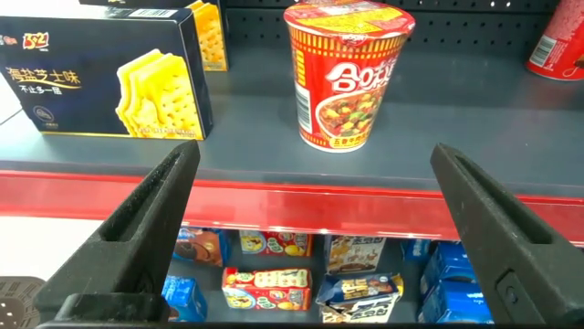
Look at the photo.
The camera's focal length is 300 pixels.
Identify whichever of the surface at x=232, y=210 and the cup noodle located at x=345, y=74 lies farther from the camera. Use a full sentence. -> Of the surface at x=232, y=210 and the cup noodle located at x=345, y=74, the more remote from the camera is the surface at x=232, y=210.
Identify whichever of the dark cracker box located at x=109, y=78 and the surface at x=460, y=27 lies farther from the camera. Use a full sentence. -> Of the dark cracker box located at x=109, y=78 and the surface at x=460, y=27, the more remote from the camera is the surface at x=460, y=27.
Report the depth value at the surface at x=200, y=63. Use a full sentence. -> In camera coordinates, the surface at x=200, y=63 has a depth of 24.4 cm.
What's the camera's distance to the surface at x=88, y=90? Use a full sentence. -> The estimated depth of the surface at x=88, y=90 from the camera is 23.9 cm.
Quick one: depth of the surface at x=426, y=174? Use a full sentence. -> The distance from the camera to the surface at x=426, y=174 is 23.6 cm.
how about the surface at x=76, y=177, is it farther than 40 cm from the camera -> No.
